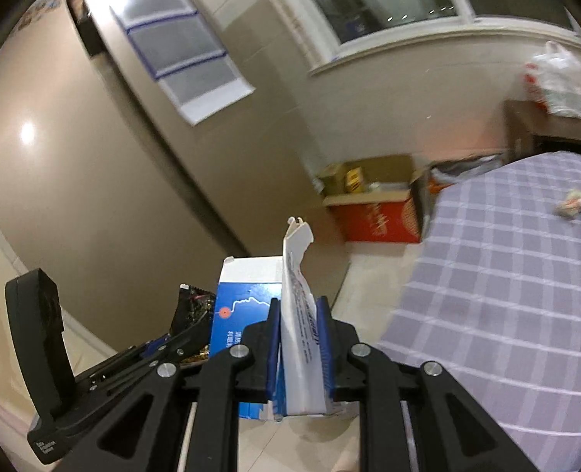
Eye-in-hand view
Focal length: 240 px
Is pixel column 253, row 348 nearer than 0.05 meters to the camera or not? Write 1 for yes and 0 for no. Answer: 0
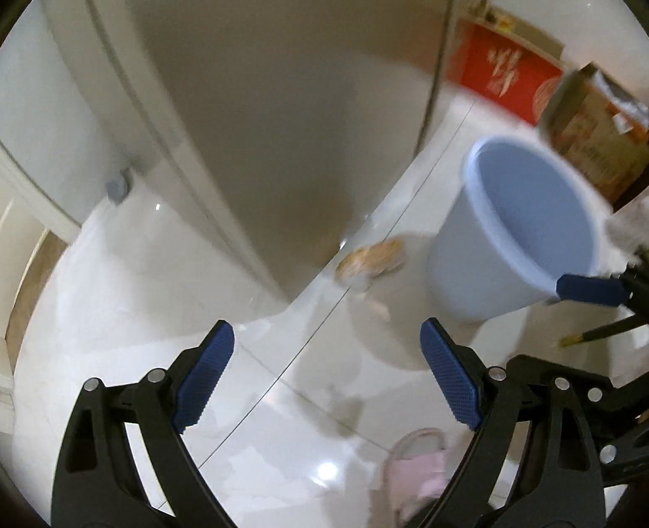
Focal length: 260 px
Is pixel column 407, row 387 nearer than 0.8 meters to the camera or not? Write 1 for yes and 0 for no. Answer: 1
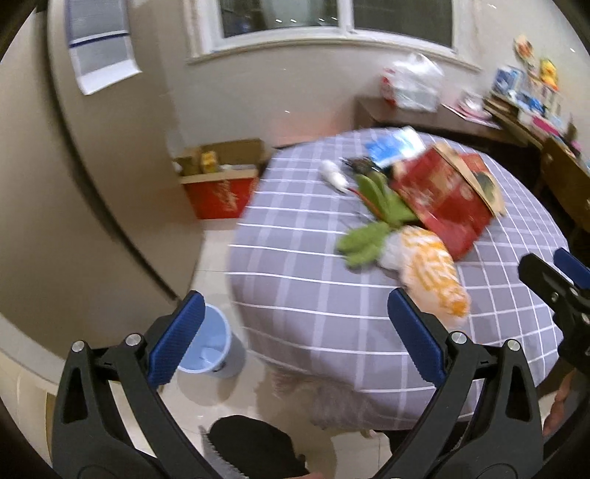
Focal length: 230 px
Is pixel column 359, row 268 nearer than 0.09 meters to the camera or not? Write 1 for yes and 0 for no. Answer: 0
